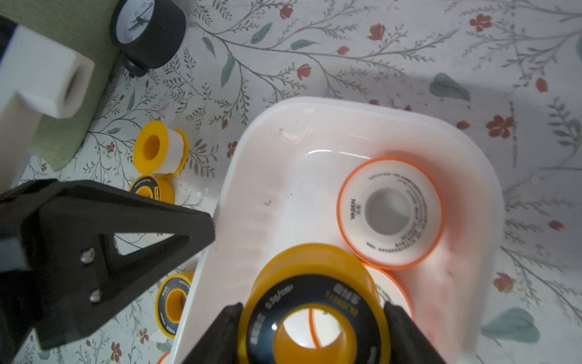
- point 101,295 distance from viewpoint: 0.129m
- estimated depth of point 324,282: 0.080m
- far object point 550,335 vs point 359,45: point 359,45
